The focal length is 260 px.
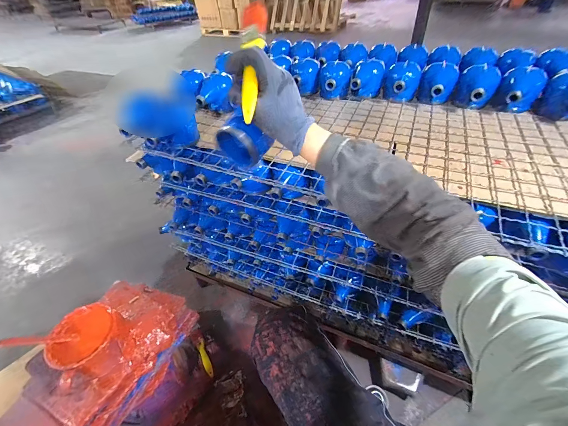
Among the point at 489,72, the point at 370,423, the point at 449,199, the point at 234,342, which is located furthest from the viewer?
the point at 234,342

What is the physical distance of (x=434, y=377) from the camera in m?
0.758

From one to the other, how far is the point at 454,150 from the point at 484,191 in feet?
0.362

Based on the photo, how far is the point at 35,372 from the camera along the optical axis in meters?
0.611

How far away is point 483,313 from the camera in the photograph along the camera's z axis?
0.231 metres

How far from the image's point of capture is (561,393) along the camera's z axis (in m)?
0.164

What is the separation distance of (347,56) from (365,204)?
629mm

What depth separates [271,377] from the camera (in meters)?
0.497

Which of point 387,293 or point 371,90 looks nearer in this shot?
point 387,293

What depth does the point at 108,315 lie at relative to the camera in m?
0.632

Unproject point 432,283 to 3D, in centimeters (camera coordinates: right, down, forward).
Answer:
(16.3, 7.7, 28.3)

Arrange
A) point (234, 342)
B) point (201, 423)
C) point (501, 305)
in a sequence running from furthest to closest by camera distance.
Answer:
point (234, 342) → point (201, 423) → point (501, 305)

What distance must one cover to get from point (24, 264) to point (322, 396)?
5.217 feet

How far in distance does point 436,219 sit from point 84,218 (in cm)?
174.2

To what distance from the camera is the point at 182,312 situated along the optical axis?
0.742 m

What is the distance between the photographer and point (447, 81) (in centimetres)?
61.2

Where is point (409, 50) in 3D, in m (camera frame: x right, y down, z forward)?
(0.356, -0.460, 0.733)

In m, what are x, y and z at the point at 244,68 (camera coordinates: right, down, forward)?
(-0.053, -0.191, 0.343)

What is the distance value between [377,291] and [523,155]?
15.59 inches

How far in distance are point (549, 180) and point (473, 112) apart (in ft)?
0.765

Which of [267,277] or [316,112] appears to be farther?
[267,277]

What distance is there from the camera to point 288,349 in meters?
0.491

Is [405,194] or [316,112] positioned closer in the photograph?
[405,194]
